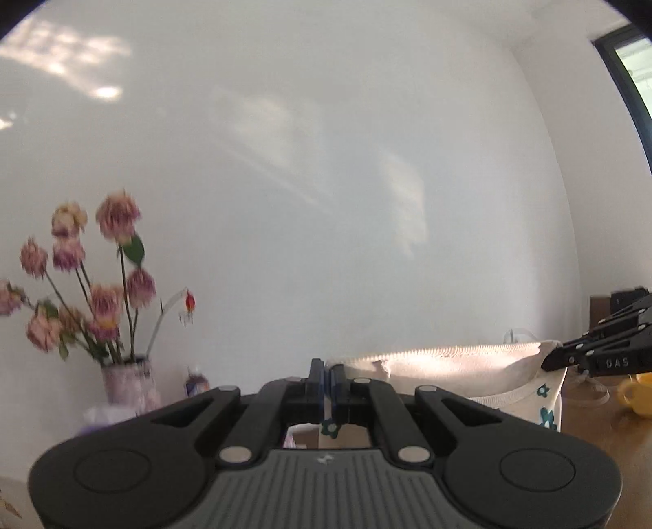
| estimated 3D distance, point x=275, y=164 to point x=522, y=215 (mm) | 991 |
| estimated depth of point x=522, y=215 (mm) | 1038 |
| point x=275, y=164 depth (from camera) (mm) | 729 |
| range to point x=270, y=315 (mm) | 724 |
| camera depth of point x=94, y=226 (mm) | 574 |
